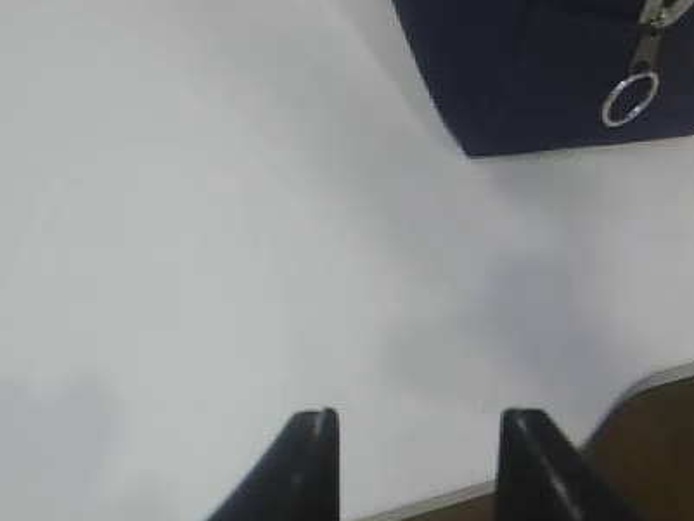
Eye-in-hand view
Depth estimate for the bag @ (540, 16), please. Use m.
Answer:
0.370 m
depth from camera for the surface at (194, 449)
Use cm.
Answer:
35.2 cm
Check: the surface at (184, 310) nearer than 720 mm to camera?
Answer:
Yep
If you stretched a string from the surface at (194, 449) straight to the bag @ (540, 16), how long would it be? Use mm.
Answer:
236 mm
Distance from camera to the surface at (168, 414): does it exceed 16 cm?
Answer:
Yep
